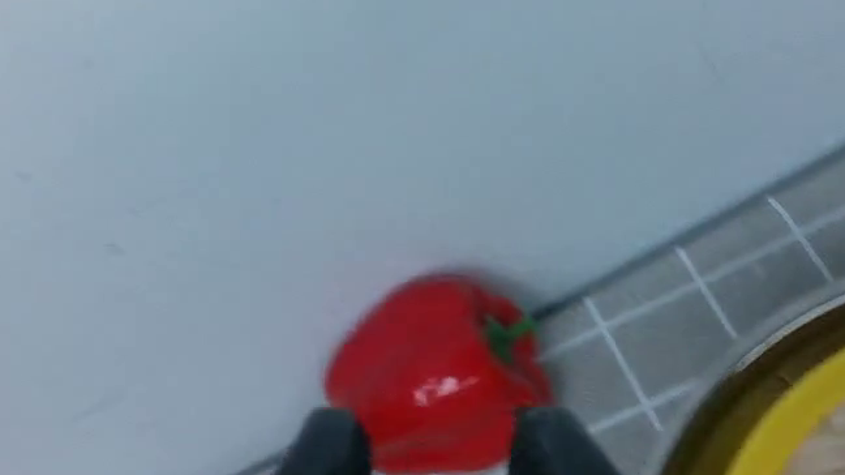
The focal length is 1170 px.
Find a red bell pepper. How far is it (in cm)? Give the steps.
Pixel: (433, 375)
Opposite edges: (387, 296), (498, 462)
Span in the image = √((498 − 387)² + (462 − 296)²) = 200 px
Real span ≈ 7.9 cm
Depth = focal length × real span / span in the image = 1170 × 7.9 / 200 = 46.2 cm
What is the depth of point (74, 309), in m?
0.405
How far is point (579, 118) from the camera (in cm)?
44.1
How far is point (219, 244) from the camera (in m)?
0.411
